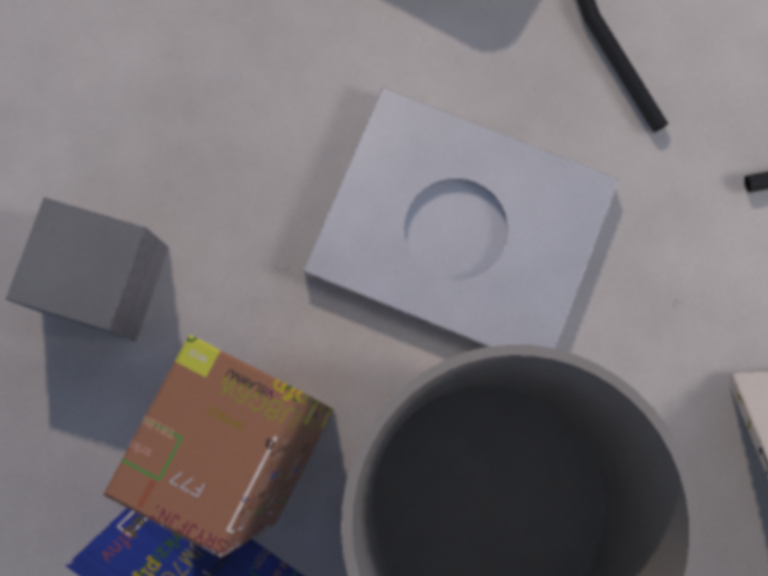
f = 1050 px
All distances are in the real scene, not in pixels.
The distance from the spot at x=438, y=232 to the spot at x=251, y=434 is 0.13 m.
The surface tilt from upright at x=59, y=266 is 90 deg.
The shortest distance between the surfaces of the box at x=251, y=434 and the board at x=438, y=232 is 0.03 m.
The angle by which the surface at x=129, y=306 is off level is 90 deg.
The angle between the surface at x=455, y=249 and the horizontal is 0 deg.
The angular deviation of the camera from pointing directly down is 9 deg.
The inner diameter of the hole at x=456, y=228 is 0.03 m.
